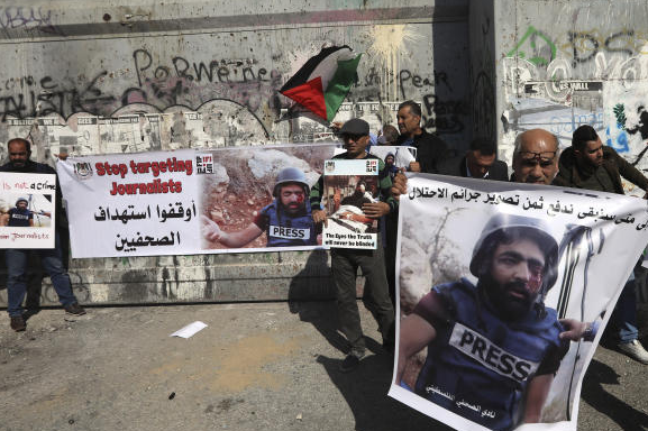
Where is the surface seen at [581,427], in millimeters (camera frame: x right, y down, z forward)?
(1623, 1331, 3482)

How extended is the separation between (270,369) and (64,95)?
4.19 metres

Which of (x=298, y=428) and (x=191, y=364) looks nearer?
(x=298, y=428)

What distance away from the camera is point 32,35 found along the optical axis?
657 cm

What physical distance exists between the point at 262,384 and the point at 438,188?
2420 millimetres

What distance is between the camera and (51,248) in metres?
6.06

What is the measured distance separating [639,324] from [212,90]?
16.6 ft

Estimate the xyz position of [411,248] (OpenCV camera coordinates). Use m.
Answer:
(0.42, 0.16, 2.66)

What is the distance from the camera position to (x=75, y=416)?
13.4 ft

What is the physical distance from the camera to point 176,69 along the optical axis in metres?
6.46

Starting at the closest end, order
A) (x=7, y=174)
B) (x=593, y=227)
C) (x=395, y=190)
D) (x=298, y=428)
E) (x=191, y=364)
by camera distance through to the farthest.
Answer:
(x=593, y=227)
(x=395, y=190)
(x=298, y=428)
(x=191, y=364)
(x=7, y=174)

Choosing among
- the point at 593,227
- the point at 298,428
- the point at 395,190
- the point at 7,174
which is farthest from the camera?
the point at 7,174

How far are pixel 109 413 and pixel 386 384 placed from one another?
1963 mm

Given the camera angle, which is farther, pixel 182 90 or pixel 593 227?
pixel 182 90

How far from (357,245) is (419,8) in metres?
3.13

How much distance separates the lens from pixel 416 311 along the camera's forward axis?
8.70ft

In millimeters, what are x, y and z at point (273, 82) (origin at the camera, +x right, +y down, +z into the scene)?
(-558, -1504, 6342)

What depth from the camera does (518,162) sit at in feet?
9.09

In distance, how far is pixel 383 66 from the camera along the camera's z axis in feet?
20.3

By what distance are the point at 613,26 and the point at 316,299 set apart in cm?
403

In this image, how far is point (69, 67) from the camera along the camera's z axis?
21.7 ft

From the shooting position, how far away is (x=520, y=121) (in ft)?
16.9
